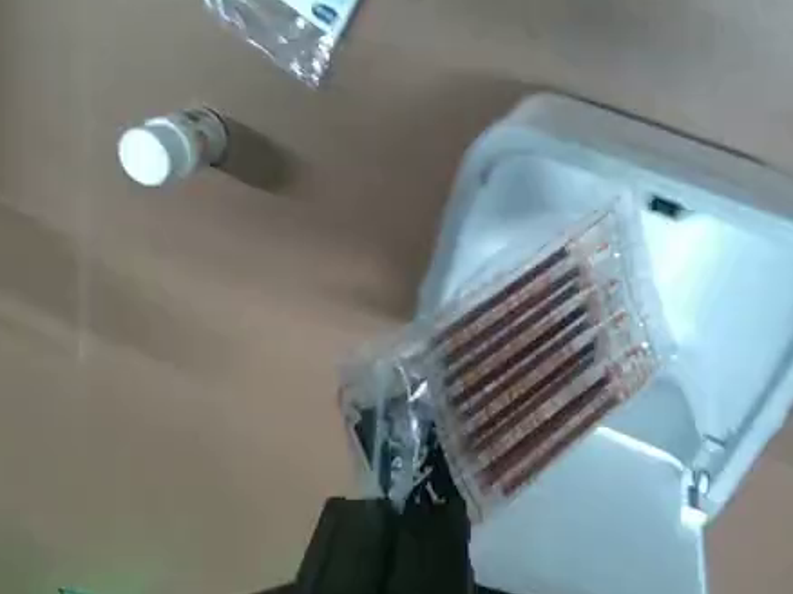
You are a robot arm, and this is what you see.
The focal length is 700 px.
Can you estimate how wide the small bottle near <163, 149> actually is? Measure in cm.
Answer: Around 3.3 centimeters.
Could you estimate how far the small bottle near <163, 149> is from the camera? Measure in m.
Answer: Around 0.349 meters.
